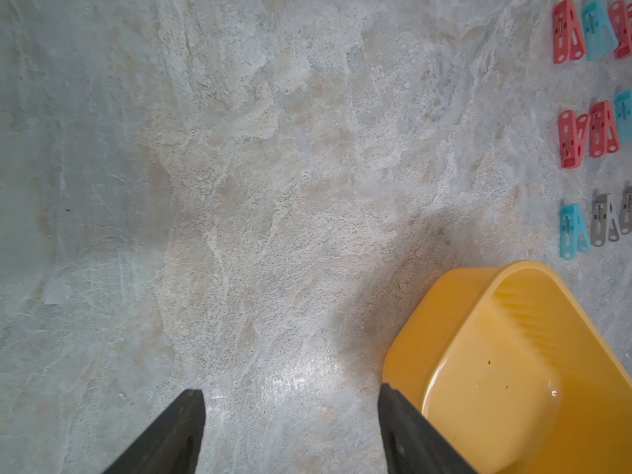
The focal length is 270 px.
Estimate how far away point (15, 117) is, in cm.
16.1
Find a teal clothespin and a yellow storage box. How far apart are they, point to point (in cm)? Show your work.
Teal clothespin: pixel (576, 241), depth ≈ 29.0 cm
Yellow storage box: pixel (502, 361), depth ≈ 26.7 cm
Difference across the image ≈ 15.1 cm
Depth difference = 29.0 - 26.7 = 2.3 cm
Distance = √(difference across the image² + depth difference²) = √(15.1² + 2.3²) = 15.3 cm
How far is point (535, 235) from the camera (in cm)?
28.2
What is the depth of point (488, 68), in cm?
25.5
